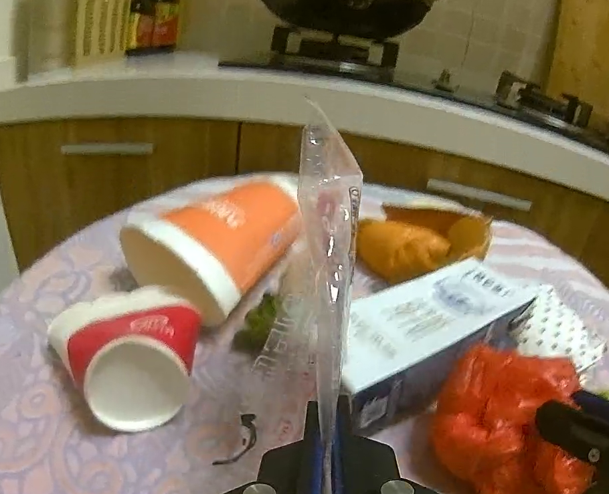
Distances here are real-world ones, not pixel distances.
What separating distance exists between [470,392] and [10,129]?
25.05 inches

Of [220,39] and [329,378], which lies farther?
[220,39]

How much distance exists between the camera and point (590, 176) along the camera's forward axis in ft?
1.45

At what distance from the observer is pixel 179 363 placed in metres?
0.17

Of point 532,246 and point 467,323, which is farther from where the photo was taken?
point 532,246

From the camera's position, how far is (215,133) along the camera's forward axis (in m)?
0.47

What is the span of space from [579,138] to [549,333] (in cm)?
41.9

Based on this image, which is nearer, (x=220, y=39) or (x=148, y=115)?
(x=148, y=115)

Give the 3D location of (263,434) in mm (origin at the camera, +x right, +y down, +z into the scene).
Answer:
(-21, 89, 183)

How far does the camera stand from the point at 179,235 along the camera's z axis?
0.23m

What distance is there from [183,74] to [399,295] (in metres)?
0.37

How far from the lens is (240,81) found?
17.04 inches

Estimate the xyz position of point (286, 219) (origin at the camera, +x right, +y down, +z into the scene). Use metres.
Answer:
(-0.012, -0.019, 0.283)

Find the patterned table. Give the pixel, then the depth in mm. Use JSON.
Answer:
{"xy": [16, 470], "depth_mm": 140}

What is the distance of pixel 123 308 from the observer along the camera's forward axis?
0.20 meters

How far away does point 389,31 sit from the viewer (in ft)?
2.08

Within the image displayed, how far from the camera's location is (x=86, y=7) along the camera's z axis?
52.6 cm

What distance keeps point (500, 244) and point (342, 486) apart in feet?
1.19
